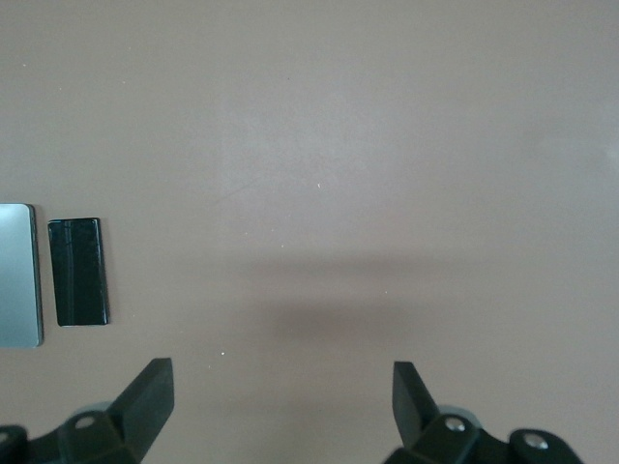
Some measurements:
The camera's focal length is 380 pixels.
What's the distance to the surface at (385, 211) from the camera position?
52.7 cm

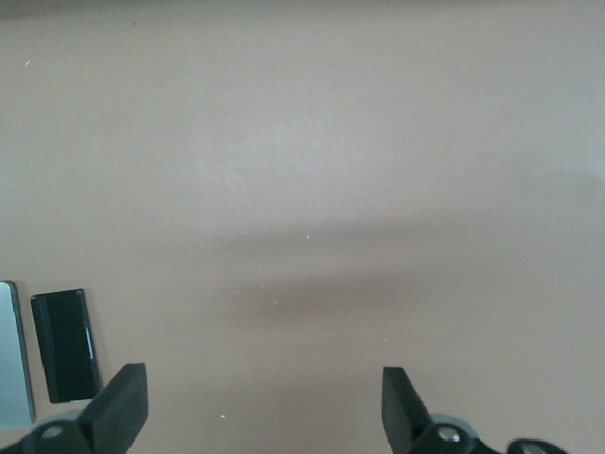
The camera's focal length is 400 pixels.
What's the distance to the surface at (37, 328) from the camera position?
54.4 cm

